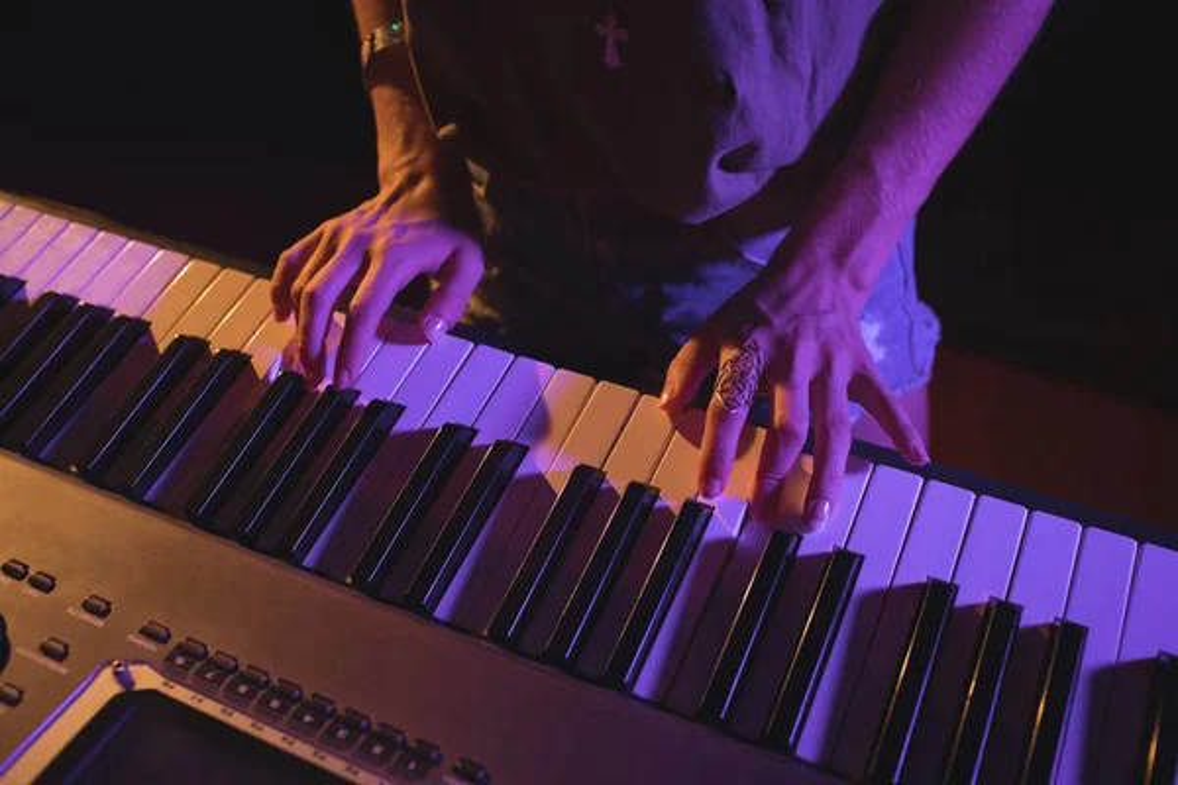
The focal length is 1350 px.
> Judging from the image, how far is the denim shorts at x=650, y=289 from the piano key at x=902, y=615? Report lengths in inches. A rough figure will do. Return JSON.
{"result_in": 12}
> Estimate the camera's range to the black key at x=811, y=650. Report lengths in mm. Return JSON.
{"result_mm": 568}
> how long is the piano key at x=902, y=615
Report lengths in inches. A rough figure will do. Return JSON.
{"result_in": 5}
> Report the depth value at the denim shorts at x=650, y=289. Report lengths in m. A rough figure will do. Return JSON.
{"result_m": 0.82}
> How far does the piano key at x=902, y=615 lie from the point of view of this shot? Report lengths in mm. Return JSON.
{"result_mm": 577}
